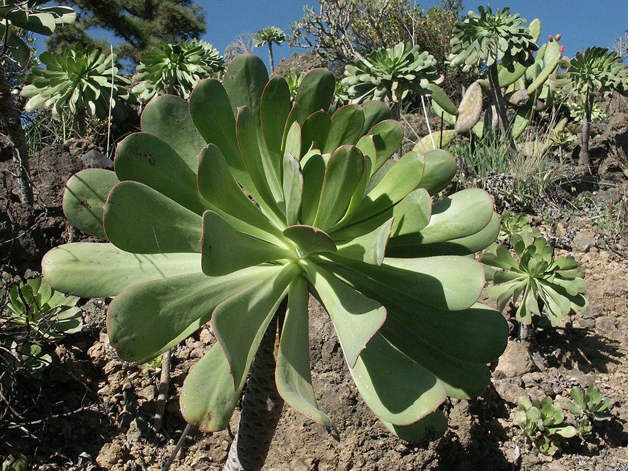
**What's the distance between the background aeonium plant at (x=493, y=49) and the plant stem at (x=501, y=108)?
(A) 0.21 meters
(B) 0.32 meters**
(B) 0.32 meters

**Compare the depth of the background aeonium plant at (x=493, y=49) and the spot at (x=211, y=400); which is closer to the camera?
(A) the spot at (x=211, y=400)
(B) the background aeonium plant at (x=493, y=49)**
(A) the spot at (x=211, y=400)

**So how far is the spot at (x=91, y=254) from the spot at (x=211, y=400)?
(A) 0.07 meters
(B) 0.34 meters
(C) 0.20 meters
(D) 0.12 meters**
(B) 0.34 meters

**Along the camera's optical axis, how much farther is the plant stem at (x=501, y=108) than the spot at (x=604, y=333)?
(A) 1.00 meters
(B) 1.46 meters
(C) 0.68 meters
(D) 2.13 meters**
(A) 1.00 meters

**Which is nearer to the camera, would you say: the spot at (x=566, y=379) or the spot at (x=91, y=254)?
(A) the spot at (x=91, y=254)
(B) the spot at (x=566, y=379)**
(A) the spot at (x=91, y=254)

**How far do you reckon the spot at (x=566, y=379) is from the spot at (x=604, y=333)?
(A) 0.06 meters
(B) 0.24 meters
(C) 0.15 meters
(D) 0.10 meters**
(B) 0.24 meters

